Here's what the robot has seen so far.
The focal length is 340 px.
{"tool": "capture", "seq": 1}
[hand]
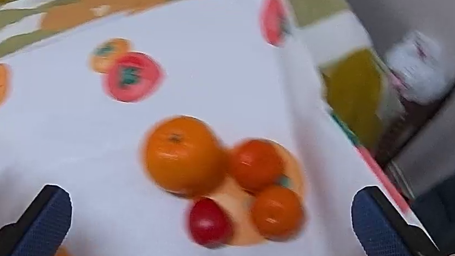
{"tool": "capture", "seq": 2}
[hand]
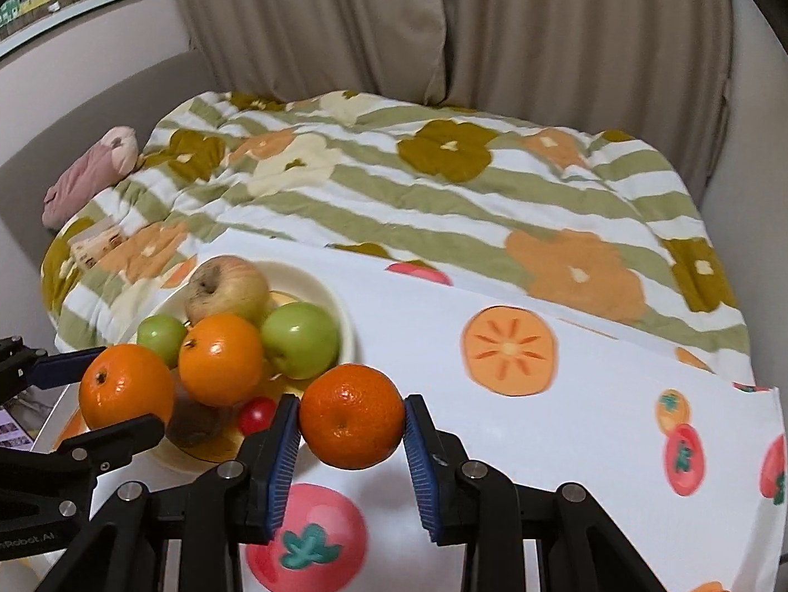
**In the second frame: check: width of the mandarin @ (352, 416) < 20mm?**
No.

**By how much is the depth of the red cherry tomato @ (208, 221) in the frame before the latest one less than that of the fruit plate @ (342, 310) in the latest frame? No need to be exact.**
33mm.

